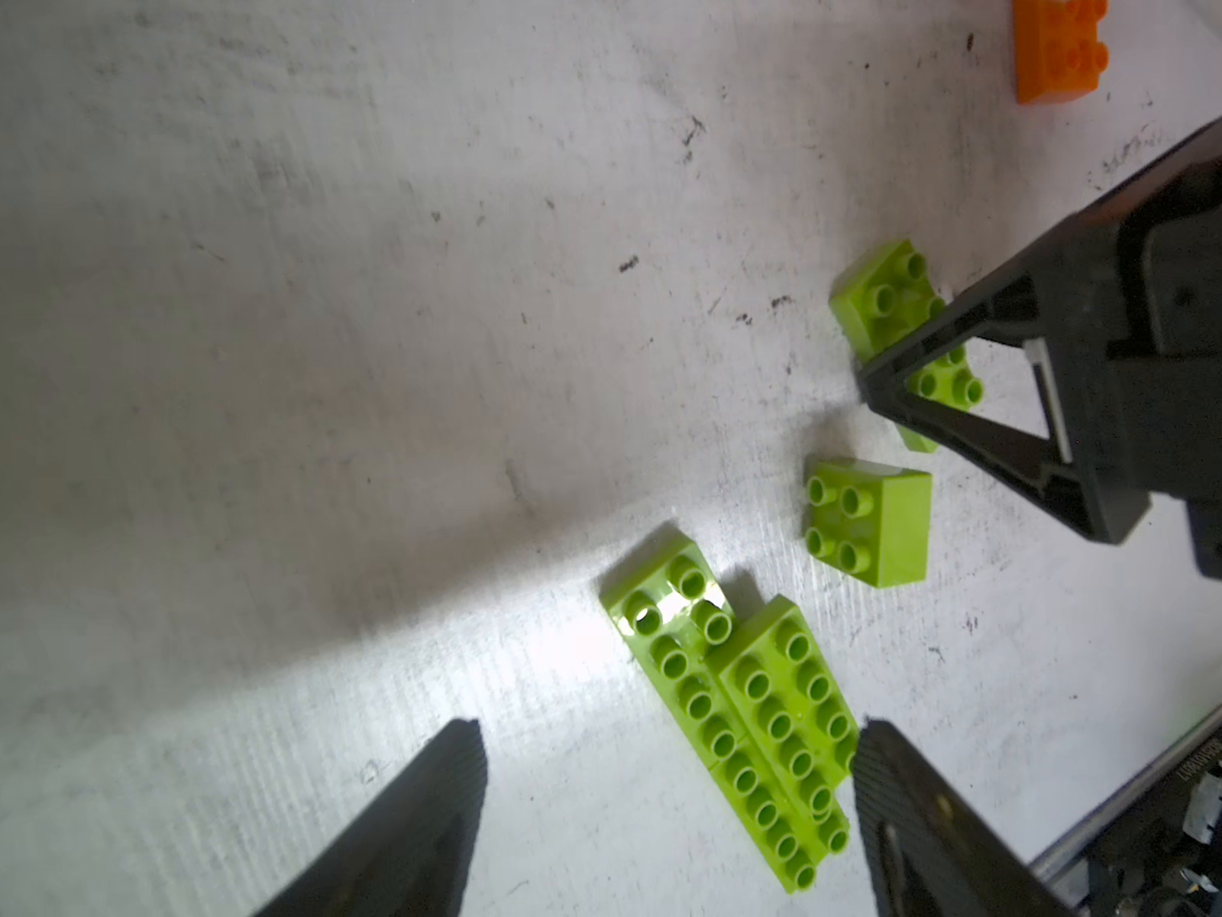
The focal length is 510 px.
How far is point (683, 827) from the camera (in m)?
0.17
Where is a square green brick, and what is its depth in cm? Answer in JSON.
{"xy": [871, 523], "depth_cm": 15.0}
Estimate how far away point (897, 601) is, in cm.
19.6
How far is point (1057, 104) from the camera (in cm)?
19.9
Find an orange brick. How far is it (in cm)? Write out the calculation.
Location: (1058, 46)
Opposite edges: (1014, 52), (1108, 51)
Size in the image = √((1108 − 1014)² + (52 − 51)²) = 94 px
Real size ≈ 3.3 cm
Distance from the camera = focal length × real size / size in the image = 510 × 3.3 / 94 = 17.9 cm
